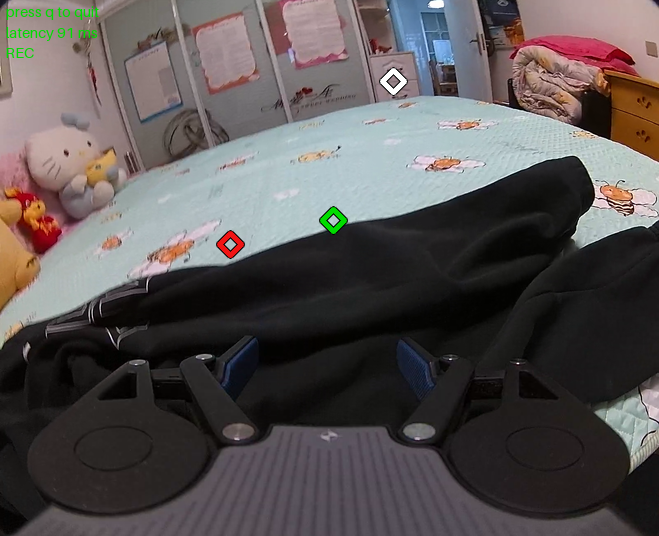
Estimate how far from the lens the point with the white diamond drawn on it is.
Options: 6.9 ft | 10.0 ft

6.9 ft

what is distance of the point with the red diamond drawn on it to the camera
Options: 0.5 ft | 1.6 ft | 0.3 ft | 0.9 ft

1.6 ft

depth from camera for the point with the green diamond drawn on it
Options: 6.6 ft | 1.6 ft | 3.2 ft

1.6 ft

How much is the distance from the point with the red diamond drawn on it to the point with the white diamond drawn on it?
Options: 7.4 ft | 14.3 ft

7.4 ft

